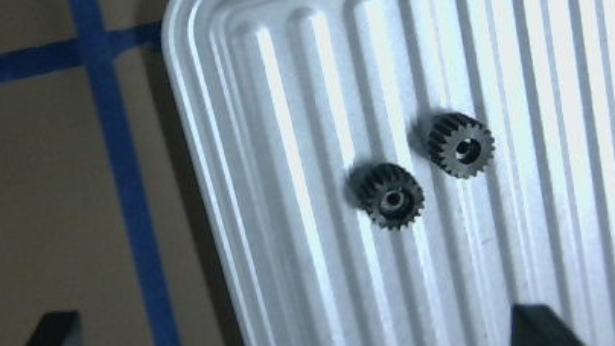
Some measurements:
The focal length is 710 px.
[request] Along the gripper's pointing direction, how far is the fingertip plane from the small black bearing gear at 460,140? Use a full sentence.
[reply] Measured along the approach axis, the fingertips are short of the small black bearing gear at 460,140 by 9.5 cm.
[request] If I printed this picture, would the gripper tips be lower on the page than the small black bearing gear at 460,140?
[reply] Yes.
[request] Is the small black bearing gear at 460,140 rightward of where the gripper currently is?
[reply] yes
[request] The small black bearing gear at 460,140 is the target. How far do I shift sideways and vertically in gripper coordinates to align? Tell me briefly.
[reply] Go 6.7 cm right and 2.2 cm up.
